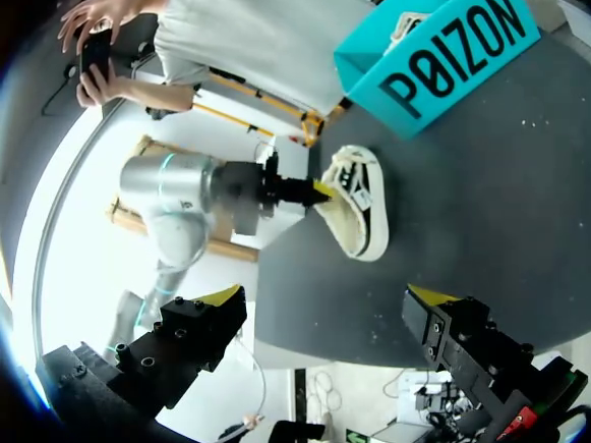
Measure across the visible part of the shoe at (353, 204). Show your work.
Physical span ≈ 12.5 cm
Edges: (315, 208), (383, 201)
Apparent span = √((383 − 315)² + (208 − 201)²) = 68 px
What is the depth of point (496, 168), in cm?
21.9
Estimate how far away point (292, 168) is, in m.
0.70
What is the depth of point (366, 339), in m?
0.32
